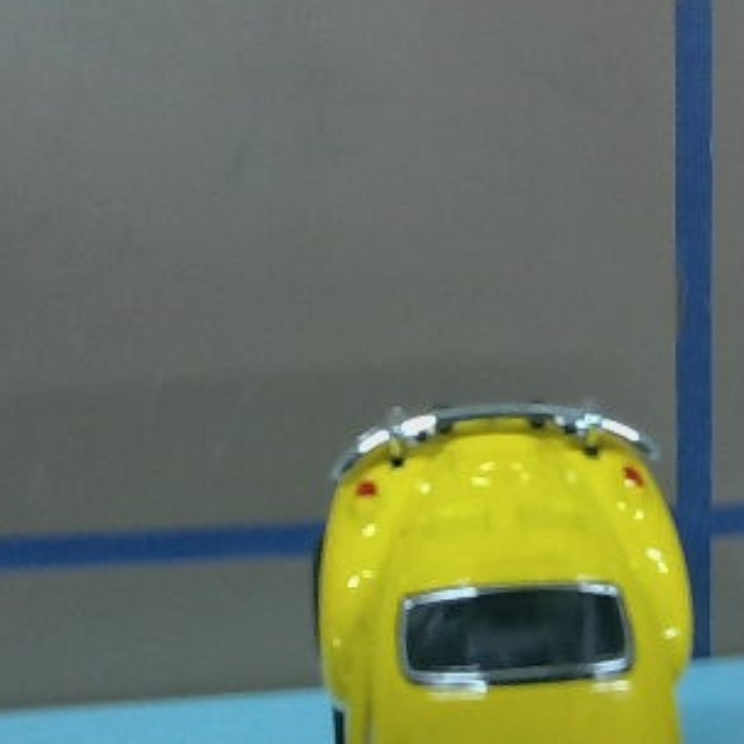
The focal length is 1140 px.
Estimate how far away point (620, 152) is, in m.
0.315
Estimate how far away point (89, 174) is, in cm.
31.2
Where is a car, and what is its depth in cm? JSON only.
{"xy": [505, 613], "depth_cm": 12.5}
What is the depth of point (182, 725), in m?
0.307
